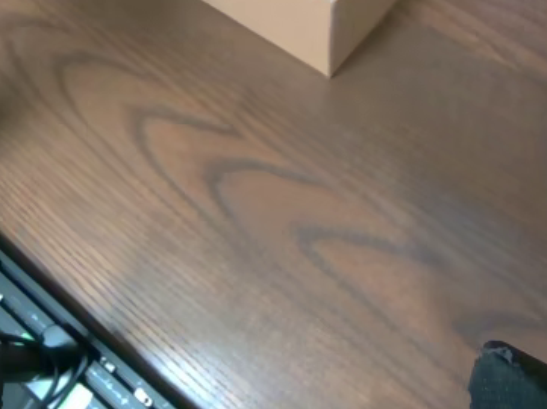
To grab the box at (312, 23), do I steer left or right? right
Measured only along the gripper's pointing direction, how far away from the fingertips is the box at (312, 23)? [inches] Number only. 13.7
Work out whether, in its camera frame, the gripper shifts up or down to point straight at the box at (312, 23). up
